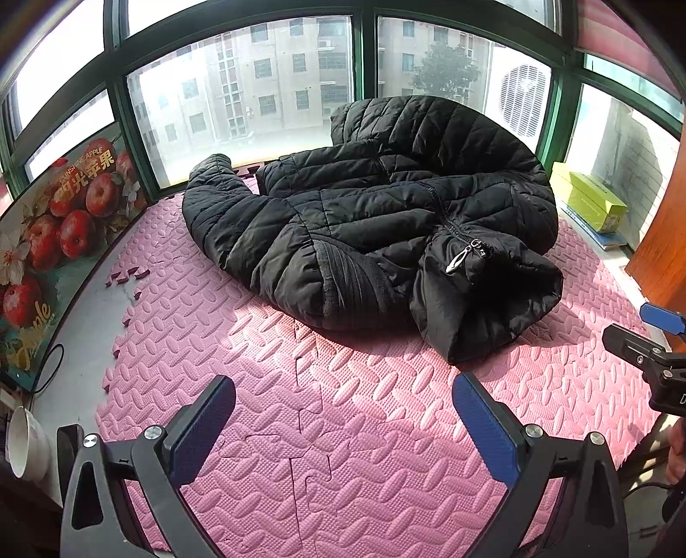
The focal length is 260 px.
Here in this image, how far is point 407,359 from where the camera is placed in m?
0.259

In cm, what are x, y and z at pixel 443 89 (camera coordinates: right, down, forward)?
(25.2, -52.5, 49.6)

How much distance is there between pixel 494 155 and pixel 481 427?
459mm

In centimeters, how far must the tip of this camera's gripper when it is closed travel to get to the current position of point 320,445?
12.5

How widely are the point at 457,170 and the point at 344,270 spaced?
1.076ft

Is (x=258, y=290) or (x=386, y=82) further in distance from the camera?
(x=386, y=82)

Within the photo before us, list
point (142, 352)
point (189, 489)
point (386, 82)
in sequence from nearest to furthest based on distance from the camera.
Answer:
1. point (189, 489)
2. point (142, 352)
3. point (386, 82)

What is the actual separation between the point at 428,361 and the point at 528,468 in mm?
211

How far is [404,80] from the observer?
1.565ft

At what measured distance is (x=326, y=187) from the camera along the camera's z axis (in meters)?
0.405

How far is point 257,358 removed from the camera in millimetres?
265

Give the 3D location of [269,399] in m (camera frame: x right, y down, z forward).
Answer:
(-0.074, 0.102, 0.235)

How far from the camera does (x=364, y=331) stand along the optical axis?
283 millimetres

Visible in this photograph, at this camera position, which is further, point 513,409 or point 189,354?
point 189,354

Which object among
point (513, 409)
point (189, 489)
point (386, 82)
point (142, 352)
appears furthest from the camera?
point (386, 82)

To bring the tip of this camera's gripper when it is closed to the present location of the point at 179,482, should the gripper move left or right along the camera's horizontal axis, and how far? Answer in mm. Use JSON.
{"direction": "left", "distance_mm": 50}

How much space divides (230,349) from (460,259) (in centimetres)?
26.4

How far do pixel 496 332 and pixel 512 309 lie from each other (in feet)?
0.117

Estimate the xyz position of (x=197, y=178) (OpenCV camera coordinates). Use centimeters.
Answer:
(-32.8, -25.5, 48.0)

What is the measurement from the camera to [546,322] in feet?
0.901

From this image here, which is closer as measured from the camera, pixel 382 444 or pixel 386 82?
pixel 382 444

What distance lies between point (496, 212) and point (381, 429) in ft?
0.963

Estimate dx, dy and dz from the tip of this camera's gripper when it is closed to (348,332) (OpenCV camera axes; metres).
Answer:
(0.003, 0.007, 0.153)

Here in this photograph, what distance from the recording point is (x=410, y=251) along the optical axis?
0.276 metres

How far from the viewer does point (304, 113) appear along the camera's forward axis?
1.731 ft

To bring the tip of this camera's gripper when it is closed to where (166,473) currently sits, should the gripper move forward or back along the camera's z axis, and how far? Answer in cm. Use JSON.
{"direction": "back", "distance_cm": 8.2}

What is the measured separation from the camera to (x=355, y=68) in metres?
0.440
